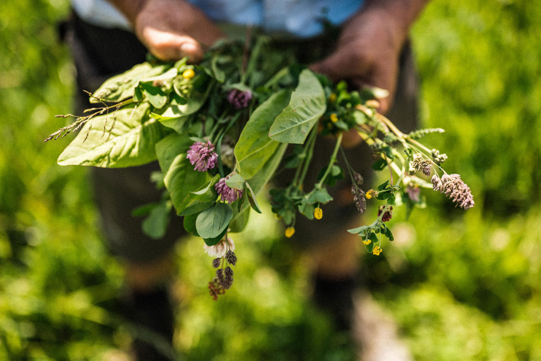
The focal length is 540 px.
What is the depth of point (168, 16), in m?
0.613
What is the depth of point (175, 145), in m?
0.504
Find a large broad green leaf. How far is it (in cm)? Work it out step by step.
Position in the image: (116, 140)
Endpoints: (59, 157), (165, 127)
Size in the image = sqrt((165 - 59)^2 + (157 - 127)^2) = 110 px
Real size: about 10.3 cm
Distance = focal length * real size / size in the image = 540 * 10.3 / 110 = 50.6 cm
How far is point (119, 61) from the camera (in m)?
0.716
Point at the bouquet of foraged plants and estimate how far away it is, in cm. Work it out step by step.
Position in the image: (247, 143)
Endpoints: (64, 116), (468, 187)
Size in the image = sqrt((468 - 64)^2 + (187 - 116)^2) = 410 px
Real size: about 38.7 cm
Distance = focal length * real size / size in the image = 540 * 38.7 / 410 = 51.0 cm
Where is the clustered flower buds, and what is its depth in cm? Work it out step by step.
Position in the image: (221, 272)
Endpoints: (215, 300), (229, 238)
Size in the image = sqrt((229 - 215)^2 + (300 - 238)^2) = 64 px
Real size: about 5.4 cm
Distance = focal length * real size / size in the image = 540 * 5.4 / 64 = 45.6 cm
